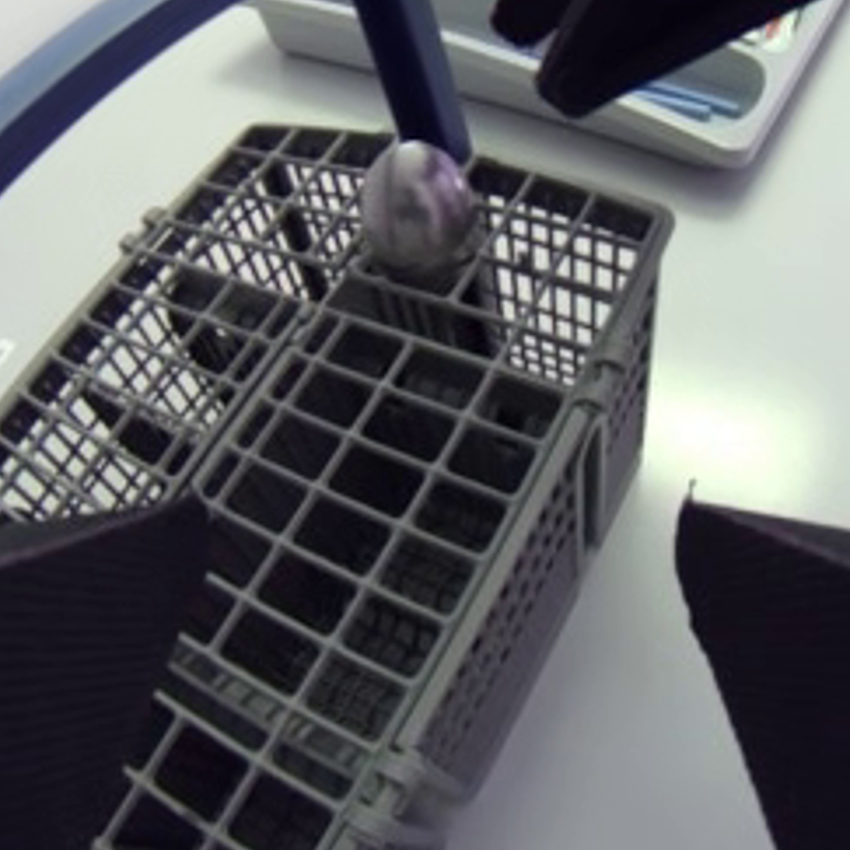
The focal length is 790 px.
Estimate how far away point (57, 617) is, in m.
0.066
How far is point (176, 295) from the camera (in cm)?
22.1
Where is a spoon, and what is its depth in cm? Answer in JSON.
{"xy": [421, 201], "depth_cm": 19.0}
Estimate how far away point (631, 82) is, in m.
0.128
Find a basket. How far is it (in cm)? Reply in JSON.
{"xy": [313, 519], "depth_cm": 17.0}
